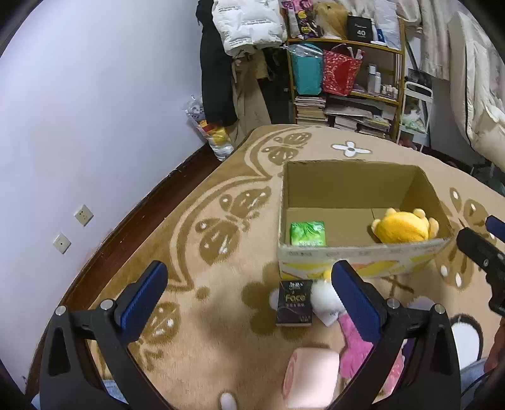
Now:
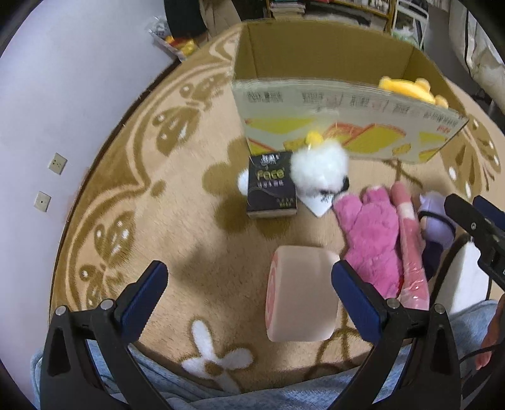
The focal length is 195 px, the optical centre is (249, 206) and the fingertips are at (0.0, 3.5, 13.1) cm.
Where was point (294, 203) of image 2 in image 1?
[311, 319]
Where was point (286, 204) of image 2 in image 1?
[305, 320]
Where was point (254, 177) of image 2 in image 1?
[283, 298]
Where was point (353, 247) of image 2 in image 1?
[350, 347]
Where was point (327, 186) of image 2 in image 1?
[335, 309]
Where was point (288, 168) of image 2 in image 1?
[309, 295]
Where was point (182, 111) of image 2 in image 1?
[222, 224]
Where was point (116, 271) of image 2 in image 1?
[157, 348]
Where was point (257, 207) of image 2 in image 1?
[283, 320]
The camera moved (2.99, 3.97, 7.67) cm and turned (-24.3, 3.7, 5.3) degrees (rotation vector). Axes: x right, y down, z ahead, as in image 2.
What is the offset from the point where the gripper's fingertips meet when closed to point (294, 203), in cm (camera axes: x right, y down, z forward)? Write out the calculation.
In image 1: (311, 319)
Lens distortion: too large to triangulate
Estimated depth ≈ 17.0 cm
Right of the camera = (x - centre x) × depth / focal length = (294 - 249) × 17.0 / 195 = 3.9 cm
Down from the camera = (y - centre y) × depth / focal length = (203 - 206) × 17.0 / 195 = -0.3 cm
Offset = (right, down, depth) - fingertips = (3.9, -0.3, 17.0) - (0.0, 3.5, 13.1) = (3.9, -3.8, 3.9) cm
Would the fingertips close on that exact spot? no
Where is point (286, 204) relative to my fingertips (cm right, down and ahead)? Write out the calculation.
In image 1: (305, 320)
Lens distortion: too large to triangulate
Estimated depth ≈ 17.1 cm
Right of the camera = (x - centre x) × depth / focal length = (286 - 249) × 17.1 / 195 = 3.2 cm
Down from the camera = (y - centre y) × depth / focal length = (204 - 206) × 17.1 / 195 = -0.2 cm
Offset = (right, down, depth) - fingertips = (3.2, -0.2, 17.1) - (0.0, 3.5, 13.1) = (3.2, -3.7, 4.0) cm
Would the fingertips close on that exact spot? no
